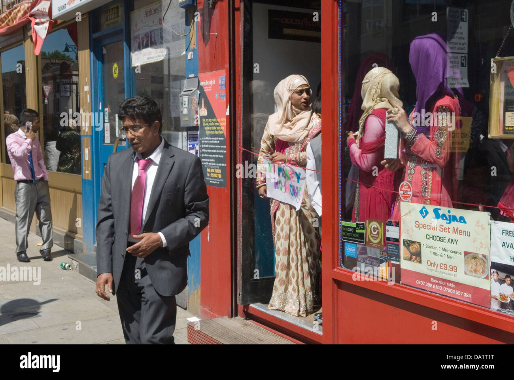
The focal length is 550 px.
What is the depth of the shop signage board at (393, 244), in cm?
334.6
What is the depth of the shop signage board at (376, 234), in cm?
348.8
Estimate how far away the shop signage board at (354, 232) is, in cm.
363.1
